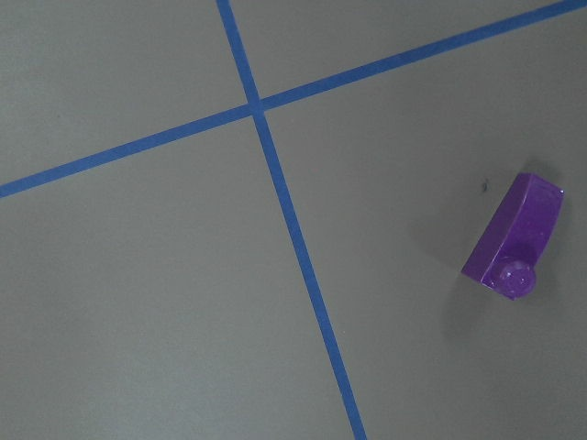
So how far away from us is the purple brick located at (514, 240) in this picture?
[A] 67 centimeters
[B] 32 centimeters
=> B
Depth reading at the spot at (459, 99)?
[A] 71 centimeters
[B] 8 centimeters
[C] 17 centimeters
[D] 34 centimeters
=> D
Estimate how far from the lens the spot at (180, 26) is.
[A] 8 centimeters
[B] 17 centimeters
[C] 70 centimeters
[D] 34 centimeters
=> D
What's the spatial distance between the purple brick located at (514, 240) and the spot at (107, 139)?
[A] 16 centimeters
[B] 8 centimeters
[C] 33 centimeters
=> C
